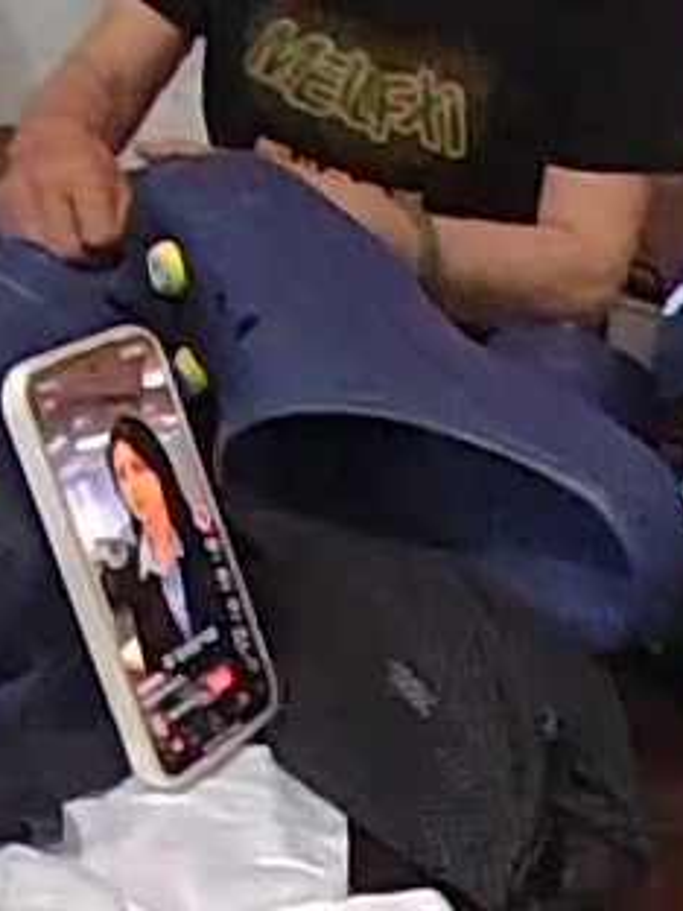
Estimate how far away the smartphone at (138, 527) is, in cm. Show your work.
Edge pixels: (65, 344), (221, 767)
True span across the line of sight ≈ 17.1 cm
Span in the image = sqrt((221 - 65)^2 + (767 - 344)^2) = 451 px
Focal length ≈ 1650 px
Distance = focal length * true span / span in the image = 1650 * 17.1 / 451 = 62.6 cm
